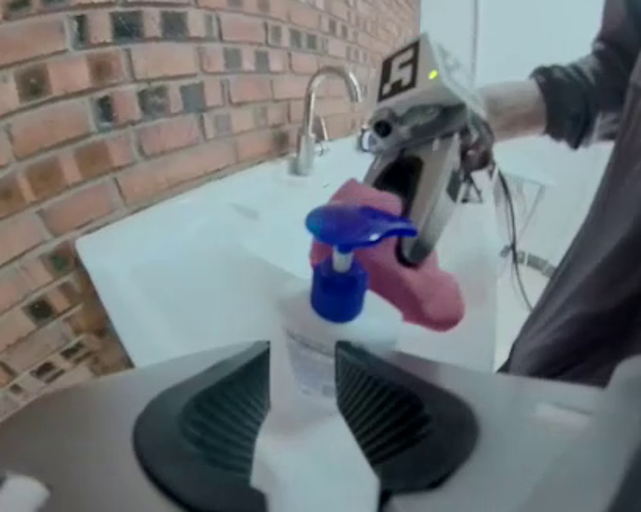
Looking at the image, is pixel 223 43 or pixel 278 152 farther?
pixel 278 152

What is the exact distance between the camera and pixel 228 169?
17.86 inches

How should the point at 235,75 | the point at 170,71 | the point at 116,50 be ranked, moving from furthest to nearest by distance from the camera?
the point at 235,75 → the point at 170,71 → the point at 116,50

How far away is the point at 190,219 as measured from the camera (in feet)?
1.191

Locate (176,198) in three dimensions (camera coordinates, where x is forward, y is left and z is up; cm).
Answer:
(37.5, 26.2, 10.3)

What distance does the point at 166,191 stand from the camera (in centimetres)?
35.8

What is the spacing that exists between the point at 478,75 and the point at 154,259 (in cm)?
182.9

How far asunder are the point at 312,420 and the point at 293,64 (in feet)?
2.214

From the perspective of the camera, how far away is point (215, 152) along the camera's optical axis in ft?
1.342

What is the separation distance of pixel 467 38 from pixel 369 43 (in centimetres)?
93.9

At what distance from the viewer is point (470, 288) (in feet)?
0.983

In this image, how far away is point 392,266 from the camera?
14.9 centimetres

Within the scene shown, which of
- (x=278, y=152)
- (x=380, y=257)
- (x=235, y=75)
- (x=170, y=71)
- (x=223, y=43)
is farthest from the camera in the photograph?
(x=278, y=152)

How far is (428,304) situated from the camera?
0.156 meters

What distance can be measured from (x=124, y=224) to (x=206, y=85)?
28.3 cm

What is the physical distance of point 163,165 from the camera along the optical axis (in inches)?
13.09

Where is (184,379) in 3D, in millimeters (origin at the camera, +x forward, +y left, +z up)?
(73, 48, -46)

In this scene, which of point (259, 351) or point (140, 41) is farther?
point (140, 41)

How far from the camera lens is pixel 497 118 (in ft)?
0.668

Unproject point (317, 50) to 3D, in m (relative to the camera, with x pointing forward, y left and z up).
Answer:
(0.506, -0.003, 0.554)

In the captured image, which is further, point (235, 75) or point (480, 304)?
point (235, 75)

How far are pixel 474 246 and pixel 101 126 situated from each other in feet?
2.020

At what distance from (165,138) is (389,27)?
1105mm
